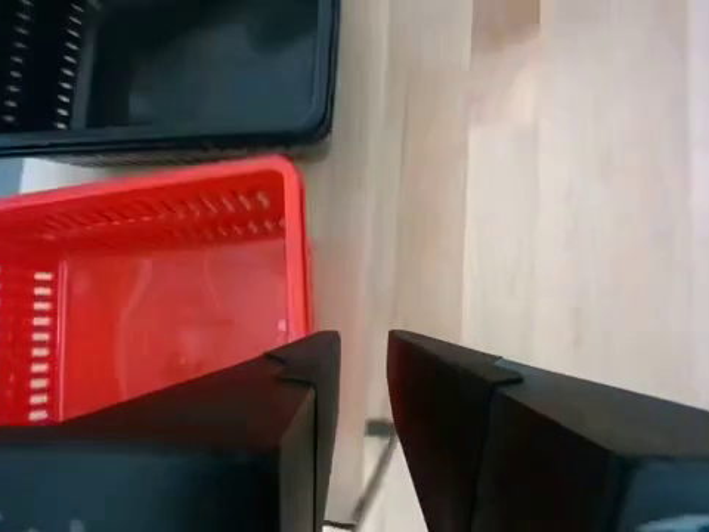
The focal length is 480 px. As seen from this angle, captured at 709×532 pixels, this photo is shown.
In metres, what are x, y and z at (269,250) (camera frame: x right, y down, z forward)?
(-0.065, -0.012, 0.360)

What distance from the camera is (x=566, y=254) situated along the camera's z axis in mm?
324

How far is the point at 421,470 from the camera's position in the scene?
8.5cm

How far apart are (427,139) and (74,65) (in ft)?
1.085

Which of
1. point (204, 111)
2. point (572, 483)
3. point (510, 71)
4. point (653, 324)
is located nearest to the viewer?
point (572, 483)

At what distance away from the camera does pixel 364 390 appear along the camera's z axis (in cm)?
33.6

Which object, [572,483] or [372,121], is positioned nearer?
[572,483]

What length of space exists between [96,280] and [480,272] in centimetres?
30.5

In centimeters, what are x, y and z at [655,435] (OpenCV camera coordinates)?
(2.8, 1.6, 4.7)

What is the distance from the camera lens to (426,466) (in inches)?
3.28

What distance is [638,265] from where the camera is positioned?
0.315m

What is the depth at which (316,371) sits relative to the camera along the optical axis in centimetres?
7.0

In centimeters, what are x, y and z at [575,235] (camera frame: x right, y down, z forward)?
(14.5, -2.0, 32.5)

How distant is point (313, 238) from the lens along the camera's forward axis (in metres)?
0.361

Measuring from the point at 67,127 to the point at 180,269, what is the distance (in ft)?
0.597

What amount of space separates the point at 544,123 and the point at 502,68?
0.051m

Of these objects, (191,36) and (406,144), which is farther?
(191,36)

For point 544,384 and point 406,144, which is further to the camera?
point 406,144

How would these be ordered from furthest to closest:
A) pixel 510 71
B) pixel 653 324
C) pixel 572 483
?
1. pixel 510 71
2. pixel 653 324
3. pixel 572 483

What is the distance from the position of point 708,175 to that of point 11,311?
487 mm

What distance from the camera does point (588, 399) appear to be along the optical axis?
0.058 m

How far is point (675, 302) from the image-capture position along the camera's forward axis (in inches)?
12.10

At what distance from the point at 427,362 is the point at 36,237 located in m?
0.360
